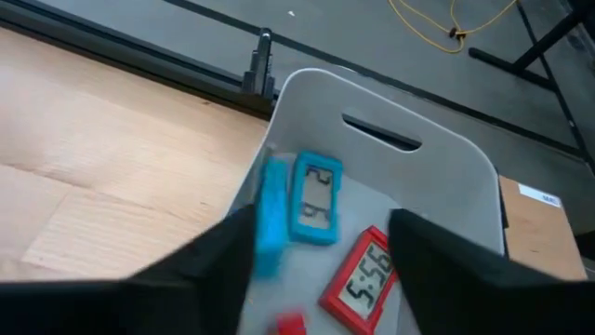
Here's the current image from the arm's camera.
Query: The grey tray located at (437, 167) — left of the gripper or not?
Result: No.
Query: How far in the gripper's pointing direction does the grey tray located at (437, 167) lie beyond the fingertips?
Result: 0.092 m or so.
